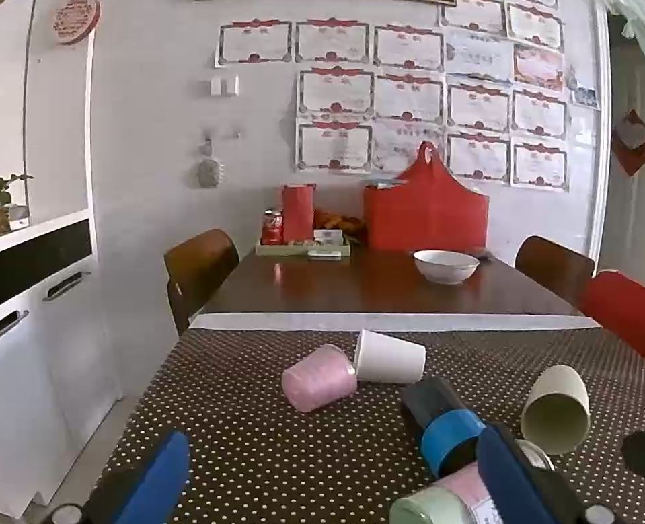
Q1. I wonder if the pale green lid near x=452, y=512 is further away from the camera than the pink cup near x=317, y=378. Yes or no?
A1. No.

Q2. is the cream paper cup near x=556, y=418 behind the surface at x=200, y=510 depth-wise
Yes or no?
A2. Yes.

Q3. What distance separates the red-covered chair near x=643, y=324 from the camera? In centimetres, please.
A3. Roughly 73 centimetres.

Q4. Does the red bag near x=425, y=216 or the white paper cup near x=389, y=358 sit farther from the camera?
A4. The red bag.

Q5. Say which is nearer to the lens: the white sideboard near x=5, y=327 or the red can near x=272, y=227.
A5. The white sideboard.

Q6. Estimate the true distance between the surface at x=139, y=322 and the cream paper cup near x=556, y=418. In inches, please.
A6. Roughly 64 inches.

